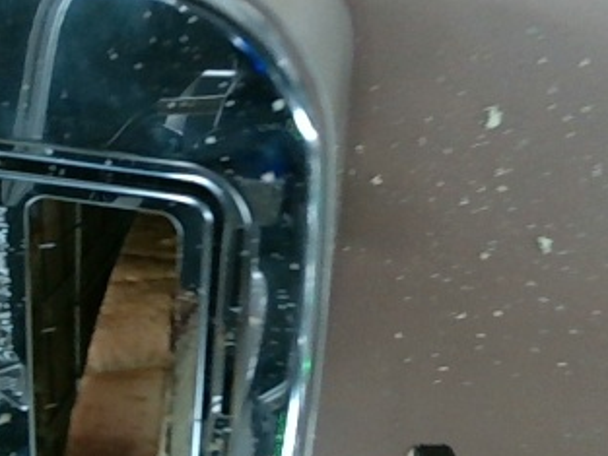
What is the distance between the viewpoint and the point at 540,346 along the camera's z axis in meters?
0.380

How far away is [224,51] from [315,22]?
0.074 m

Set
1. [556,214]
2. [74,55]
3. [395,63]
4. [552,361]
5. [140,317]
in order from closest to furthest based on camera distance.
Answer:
[74,55]
[140,317]
[395,63]
[556,214]
[552,361]

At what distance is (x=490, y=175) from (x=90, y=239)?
21.3 centimetres

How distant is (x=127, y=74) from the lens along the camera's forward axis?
15.2 centimetres

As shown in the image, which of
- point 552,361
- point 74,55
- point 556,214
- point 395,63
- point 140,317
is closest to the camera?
point 74,55

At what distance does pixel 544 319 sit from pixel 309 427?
20.9cm

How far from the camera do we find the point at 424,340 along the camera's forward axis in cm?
38.4

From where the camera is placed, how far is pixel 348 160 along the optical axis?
348mm

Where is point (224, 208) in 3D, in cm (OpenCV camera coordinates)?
(-1.7, -0.4, 16.4)

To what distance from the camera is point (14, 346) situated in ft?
0.602

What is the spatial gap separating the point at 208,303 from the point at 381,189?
0.192 m

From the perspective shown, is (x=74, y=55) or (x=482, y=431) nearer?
(x=74, y=55)

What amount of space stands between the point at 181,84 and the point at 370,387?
0.904ft

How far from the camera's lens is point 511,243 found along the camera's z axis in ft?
1.181

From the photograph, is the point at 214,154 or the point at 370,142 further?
the point at 370,142

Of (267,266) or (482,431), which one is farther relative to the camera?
(482,431)

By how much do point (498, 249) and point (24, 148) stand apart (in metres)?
0.253

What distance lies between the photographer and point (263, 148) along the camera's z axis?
0.157 metres

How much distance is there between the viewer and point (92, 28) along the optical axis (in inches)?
5.86

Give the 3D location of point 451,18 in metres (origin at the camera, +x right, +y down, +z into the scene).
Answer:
(0.063, -0.090, 0.321)

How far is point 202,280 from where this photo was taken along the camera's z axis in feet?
0.564

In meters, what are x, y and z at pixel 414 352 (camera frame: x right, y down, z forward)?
(0.055, 0.062, 0.387)
